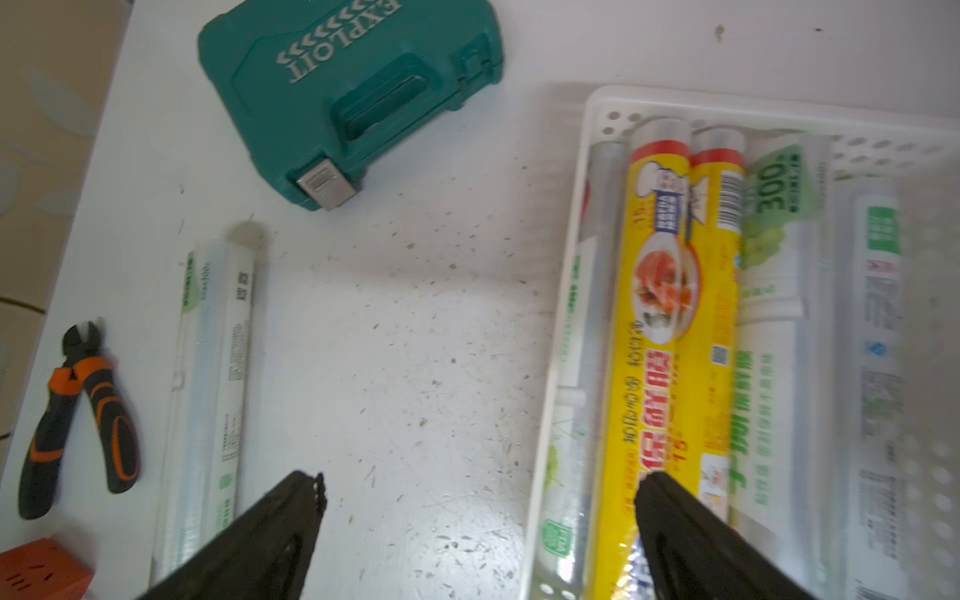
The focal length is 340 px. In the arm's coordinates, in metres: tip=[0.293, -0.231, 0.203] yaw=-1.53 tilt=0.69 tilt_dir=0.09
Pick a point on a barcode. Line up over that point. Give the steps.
Barcode: pixel (731, 182)
Where the gripper would land: (489, 414)
Offset right in the image ≈ 0.168 m
Offset up in the image ≈ 0.148 m
Image right, in the arm's axes = (cos(yaw), sin(yaw)) = (cos(-1.53), sin(-1.53)) = (0.041, -0.999)
Image up, in the arm's axes = (-sin(yaw), cos(yaw)) = (0.999, 0.041)
Move = offset right * image right + offset up * image up = 0.168 * (0.041, -0.999) + 0.148 * (0.999, 0.041) = (0.155, -0.162) m
New position = tip + move = (0.293, -0.231) + (0.155, -0.162) = (0.448, -0.393) m
Distance to move = sqrt(0.155^2 + (-0.162)^2) = 0.224 m
Lined up before moving (within 0.02 m)? 0.224 >= 0.02, so no
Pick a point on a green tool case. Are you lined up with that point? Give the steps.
Green tool case: pixel (331, 78)
Where the gripper would land: (489, 414)
Offset right in the image ≈ -0.132 m
Offset up in the image ≈ 0.268 m
Image right, in the arm's axes = (cos(yaw), sin(yaw)) = (cos(-1.53), sin(-1.53)) = (0.041, -0.999)
Image up, in the arm's axes = (-sin(yaw), cos(yaw)) = (0.999, 0.041)
Move = offset right * image right + offset up * image up = -0.132 * (0.041, -0.999) + 0.268 * (0.999, 0.041) = (0.262, 0.143) m
New position = tip + move = (0.293, -0.231) + (0.262, 0.143) = (0.555, -0.088) m
Distance to move = sqrt(0.262^2 + 0.143^2) = 0.298 m
Lined up (within 0.02 m)? 0.298 >= 0.02, so no
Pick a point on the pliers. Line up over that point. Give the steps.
Pliers: pixel (85, 373)
Where the gripper would land: (489, 414)
Offset right in the image ≈ -0.368 m
Offset up in the image ≈ 0.035 m
Image right, in the arm's axes = (cos(yaw), sin(yaw)) = (cos(-1.53), sin(-1.53)) = (0.041, -0.999)
Image up, in the arm's axes = (-sin(yaw), cos(yaw)) = (0.999, 0.041)
Move = offset right * image right + offset up * image up = -0.368 * (0.041, -0.999) + 0.035 * (0.999, 0.041) = (0.020, 0.369) m
New position = tip + move = (0.293, -0.231) + (0.020, 0.369) = (0.313, 0.138) m
Distance to move = sqrt(0.020^2 + 0.369^2) = 0.370 m
Lined up before moving (within 0.02 m)? 0.370 >= 0.02, so no
